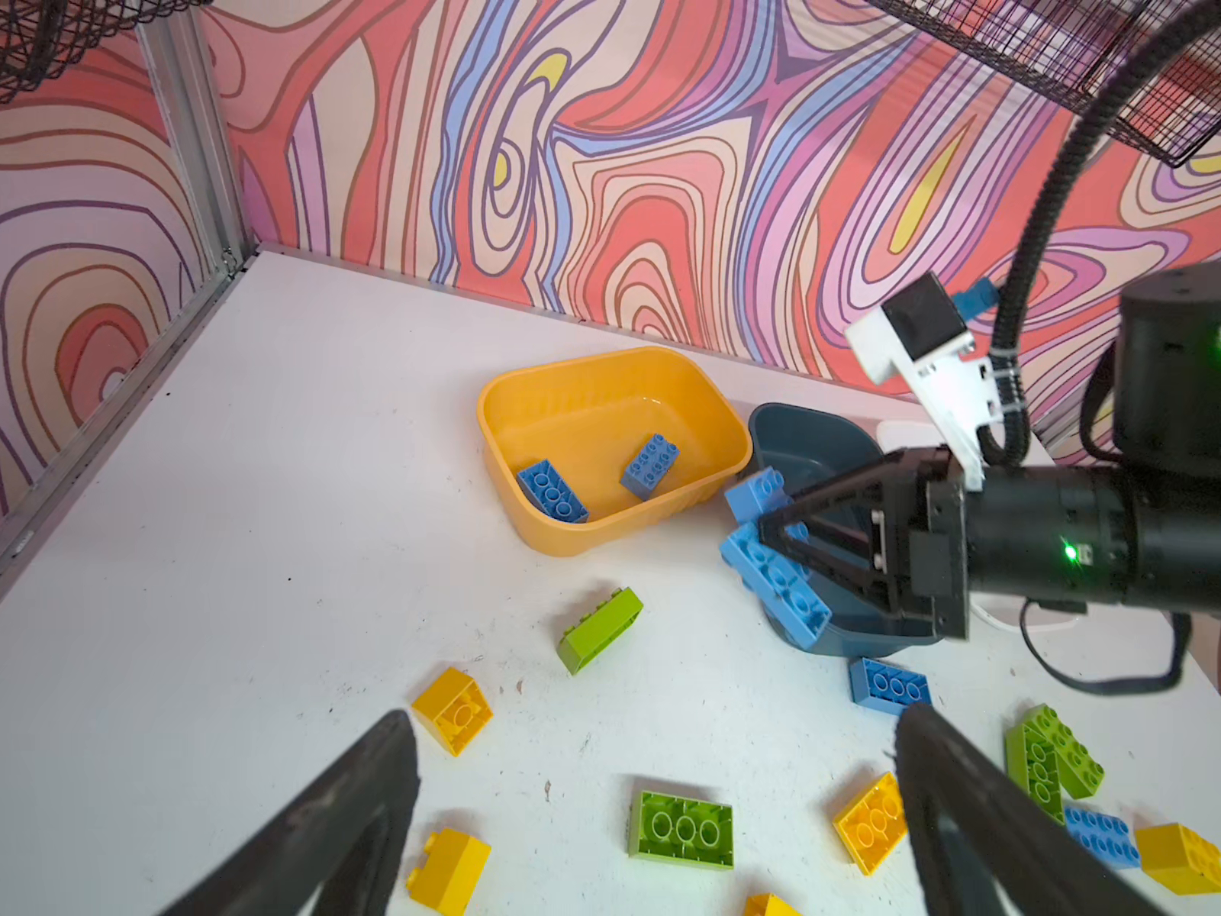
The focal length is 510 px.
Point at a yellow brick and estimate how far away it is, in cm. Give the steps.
Position in the image: (439, 885)
Edges: (426, 860), (475, 885)
Span in the image = √((475 - 426)² + (885 - 860)²) = 55 px
Actual span ≈ 3.0 cm
Depth = focal length · actual span / span in the image = 510 · 3.0 / 55 = 27.8 cm
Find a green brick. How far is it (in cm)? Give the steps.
Position in the image: (678, 828)
Edges: (630, 822), (732, 838)
Span in the image = √((732 - 630)² + (838 - 822)²) = 103 px
Actual span ≈ 6.9 cm
Depth = focal length · actual span / span in the image = 510 · 6.9 / 103 = 34.2 cm
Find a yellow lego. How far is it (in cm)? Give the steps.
Position in the image: (455, 711)
Edges: (432, 685), (478, 732)
Span in the image = √((478 - 432)² + (732 - 685)²) = 66 px
Actual span ≈ 4.2 cm
Depth = focal length · actual span / span in the image = 510 · 4.2 / 66 = 32.5 cm
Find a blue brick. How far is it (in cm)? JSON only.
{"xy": [653, 462], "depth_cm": 50.3}
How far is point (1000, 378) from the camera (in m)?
0.232
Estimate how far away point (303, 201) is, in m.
0.553
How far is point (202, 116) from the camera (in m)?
0.473
